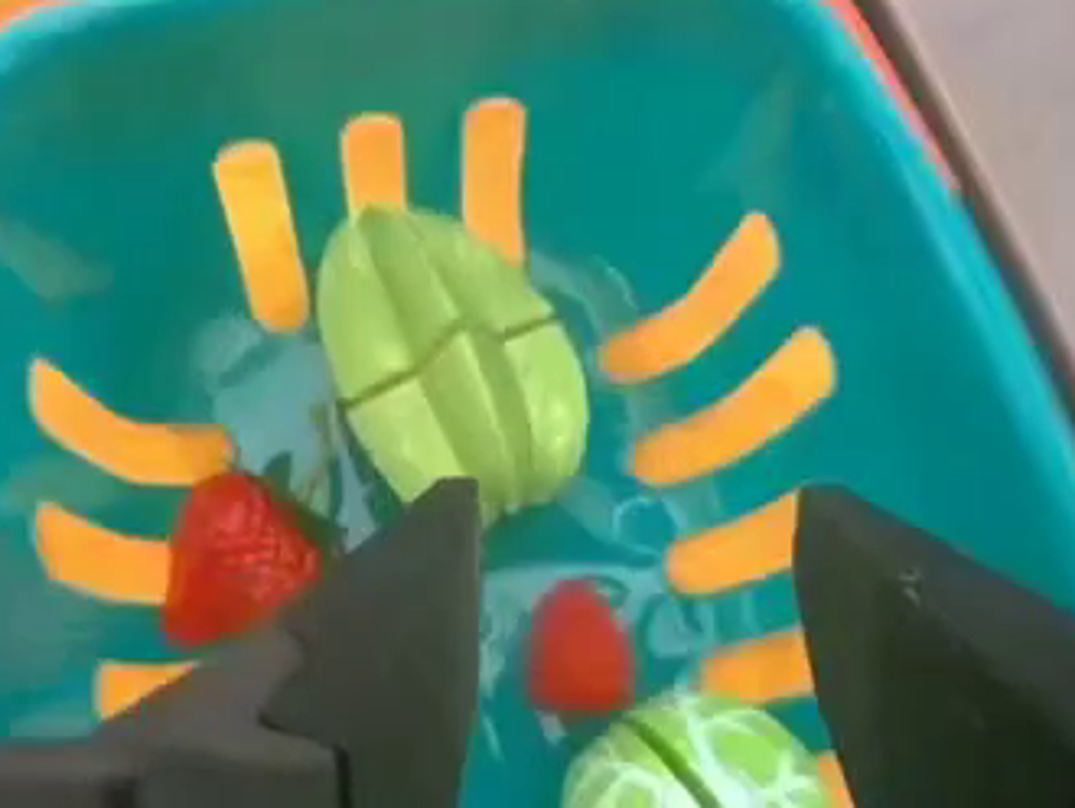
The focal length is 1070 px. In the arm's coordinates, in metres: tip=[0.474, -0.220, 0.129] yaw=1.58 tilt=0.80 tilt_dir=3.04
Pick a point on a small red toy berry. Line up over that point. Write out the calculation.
Small red toy berry: at (578, 663)
Going straight down, the gripper lands at: (508, 723)
Error right in the picture ≈ 0.014 m
Error up in the picture ≈ 0.013 m
Picture right, in the arm's axes = (cos(yaw), sin(yaw)) = (cos(1.58), sin(1.58)) = (-0.009, 1.000)
Picture up, in the arm's axes = (-sin(yaw), cos(yaw)) = (-1.000, -0.009)
Move = error right * picture right + error up * picture up = 0.014 * (-0.009, 1.000) + 0.013 * (-1.000, -0.009) = (-0.013, 0.014) m
Goal = tip + move = (0.474, -0.220) + (-0.013, 0.014) = (0.461, -0.206) m
Length of the move = sqrt((-0.013)^2 + 0.014^2) = 0.019 m
Already lined up (within 0.02 m)? 0.019 < 0.02, so yes
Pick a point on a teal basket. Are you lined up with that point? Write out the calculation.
Teal basket: at (591, 76)
Going straight down, the gripper lands at: (508, 723)
Error right in the picture ≈ 0.007 m
Error up in the picture ≈ 0.112 m
Picture right, in the arm's axes = (cos(yaw), sin(yaw)) = (cos(1.58), sin(1.58)) = (-0.009, 1.000)
Picture up, in the arm's axes = (-sin(yaw), cos(yaw)) = (-1.000, -0.009)
Move = error right * picture right + error up * picture up = 0.007 * (-0.009, 1.000) + 0.112 * (-1.000, -0.009) = (-0.112, 0.006) m
Goal = tip + move = (0.474, -0.220) + (-0.112, 0.006) = (0.362, -0.214) m
Length of the move = sqrt((-0.112)^2 + 0.006^2) = 0.112 m
Lined up (within 0.02 m)? 0.112 >= 0.02, so no
